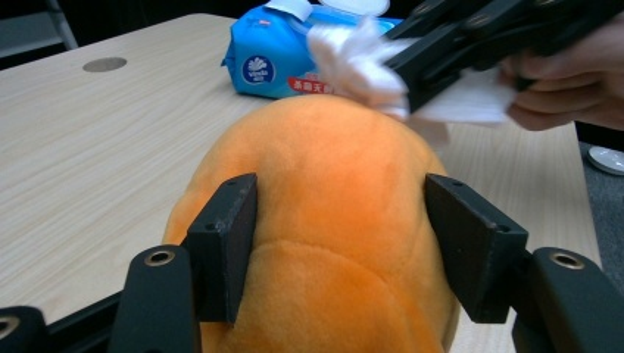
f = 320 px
In this image, the depth of the point at column 604, row 191 is roughly 122.9 cm.
Relative to the camera, the point at column 502, row 316 sits at a depth of 7.3 cm.
The estimated depth of the point at column 37, row 18 from the camera is 154.9 cm.
A straight line from the point at column 527, row 174 to the point at column 433, row 58 would be 18.4 cm long.
The estimated depth of the point at column 481, row 158 from the camera is 26.5 cm.
